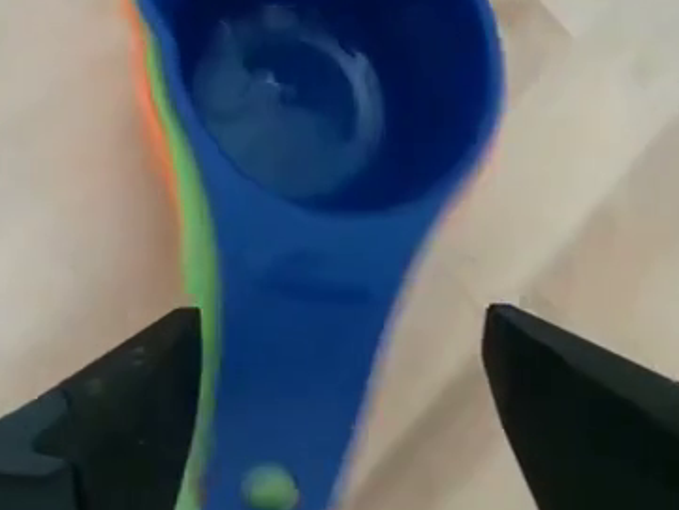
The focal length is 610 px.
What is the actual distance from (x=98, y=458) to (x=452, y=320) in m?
0.14

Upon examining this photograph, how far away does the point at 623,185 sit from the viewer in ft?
0.73

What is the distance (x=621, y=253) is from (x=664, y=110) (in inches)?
2.33

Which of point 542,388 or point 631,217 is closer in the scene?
point 542,388

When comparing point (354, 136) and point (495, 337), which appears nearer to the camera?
point (495, 337)

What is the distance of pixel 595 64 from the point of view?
0.736 feet

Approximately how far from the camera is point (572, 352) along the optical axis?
0.09 m

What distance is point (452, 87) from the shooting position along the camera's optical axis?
148mm

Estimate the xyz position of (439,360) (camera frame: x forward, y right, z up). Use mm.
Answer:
(191, 30, -32)

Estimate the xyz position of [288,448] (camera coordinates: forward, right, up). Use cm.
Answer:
(12.0, -1.0, -3.8)

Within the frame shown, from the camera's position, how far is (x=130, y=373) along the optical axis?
76 millimetres

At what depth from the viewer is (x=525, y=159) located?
21.0 centimetres

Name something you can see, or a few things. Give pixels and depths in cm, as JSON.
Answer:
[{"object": "dark blue plastic measuring cup", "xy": [316, 76], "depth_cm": 16.9}]

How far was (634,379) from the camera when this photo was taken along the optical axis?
0.08m

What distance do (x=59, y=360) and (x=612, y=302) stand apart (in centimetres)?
17.7

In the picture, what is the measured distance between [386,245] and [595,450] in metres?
0.06

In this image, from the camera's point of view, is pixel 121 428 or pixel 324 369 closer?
pixel 121 428

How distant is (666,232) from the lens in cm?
22.8
